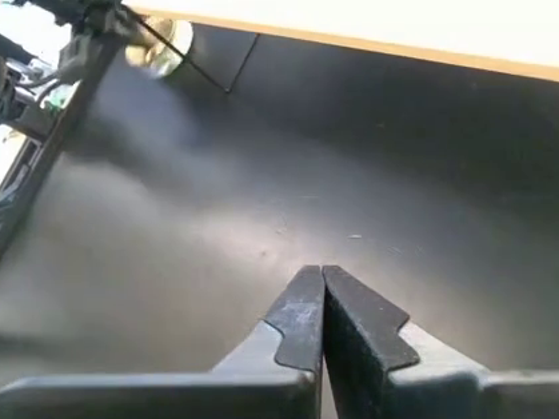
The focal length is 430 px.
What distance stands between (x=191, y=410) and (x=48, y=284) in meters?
0.604

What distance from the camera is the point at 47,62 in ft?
2.659

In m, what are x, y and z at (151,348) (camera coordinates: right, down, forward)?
(-0.126, 0.138, 0.429)

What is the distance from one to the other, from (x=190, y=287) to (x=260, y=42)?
0.918ft

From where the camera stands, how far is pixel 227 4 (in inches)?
11.33

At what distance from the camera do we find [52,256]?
0.575 m

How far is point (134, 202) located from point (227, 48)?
21.3 centimetres

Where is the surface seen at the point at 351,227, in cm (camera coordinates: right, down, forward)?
(5.9, 1.5, 35.5)

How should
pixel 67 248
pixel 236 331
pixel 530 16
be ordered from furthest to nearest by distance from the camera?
pixel 67 248
pixel 236 331
pixel 530 16

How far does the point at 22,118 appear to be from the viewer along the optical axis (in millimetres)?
611

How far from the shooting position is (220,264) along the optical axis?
416 millimetres

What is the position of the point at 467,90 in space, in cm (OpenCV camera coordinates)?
(14.8, -9.4, 34.0)

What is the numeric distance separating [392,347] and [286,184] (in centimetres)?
34.3

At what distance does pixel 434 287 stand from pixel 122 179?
0.400m

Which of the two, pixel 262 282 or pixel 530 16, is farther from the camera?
pixel 262 282

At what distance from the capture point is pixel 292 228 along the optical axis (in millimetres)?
386

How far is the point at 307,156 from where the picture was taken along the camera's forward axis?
0.402 meters

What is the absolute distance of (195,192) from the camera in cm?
46.5

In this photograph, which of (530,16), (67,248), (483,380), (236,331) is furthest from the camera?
(67,248)

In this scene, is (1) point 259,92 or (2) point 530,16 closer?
(2) point 530,16

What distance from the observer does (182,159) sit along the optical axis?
0.495 meters

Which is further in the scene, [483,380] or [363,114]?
[363,114]

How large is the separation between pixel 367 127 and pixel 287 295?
1.031 feet
